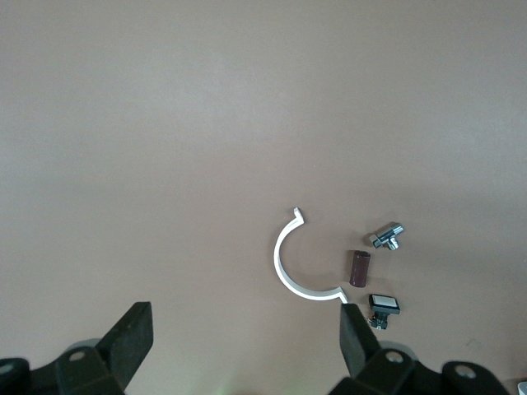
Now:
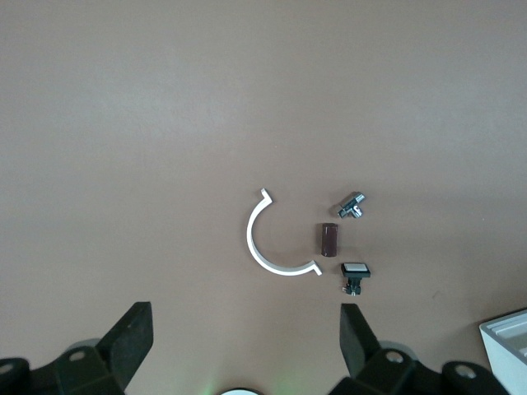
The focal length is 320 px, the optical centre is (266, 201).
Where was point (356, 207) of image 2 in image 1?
[392, 239]
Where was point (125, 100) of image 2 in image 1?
[167, 104]
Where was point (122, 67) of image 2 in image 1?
[167, 70]
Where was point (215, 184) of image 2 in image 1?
[247, 198]
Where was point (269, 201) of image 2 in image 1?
[301, 221]
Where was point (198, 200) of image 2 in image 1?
[228, 211]
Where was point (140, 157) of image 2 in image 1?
[176, 162]
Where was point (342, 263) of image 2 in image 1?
[371, 295]
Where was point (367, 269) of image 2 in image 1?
[397, 305]
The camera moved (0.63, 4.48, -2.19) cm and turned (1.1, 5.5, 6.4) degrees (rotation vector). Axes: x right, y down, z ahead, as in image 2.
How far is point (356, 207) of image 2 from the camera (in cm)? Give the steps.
In image 1: (392, 239)
Lens distortion: small
Corrected for the turn = (392, 239) rotated by (-1.1, -5.5, -6.4) degrees = (362, 232)
Shift in y = 232 - 207 = 25 px
Pixels from centre = 232 - 201 = 31 px
Depth = (focal length × move down - pixels from centre × move ahead) / shift = (320 × 4.48 - 31 × (-2.19)) / 25 = (1433.6 - (-67.89)) / 25 = 1501.49 / 25 = 60.1 cm
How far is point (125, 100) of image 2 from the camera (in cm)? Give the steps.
In image 1: (167, 104)
Lens distortion: small
Corrected for the turn = (167, 104) rotated by (-1.1, -5.5, -6.4) degrees = (123, 121)
Shift in y = 121 - 100 = 21 px
Pixels from centre = 121 - 201 = -80 px
Depth = (focal length × move down - pixels from centre × move ahead) / shift = (320 × 4.48 - (-80) × (-2.19)) / 21 = (1433.6 - 175.2) / 21 = 1258.4 / 21 = 59.9 cm
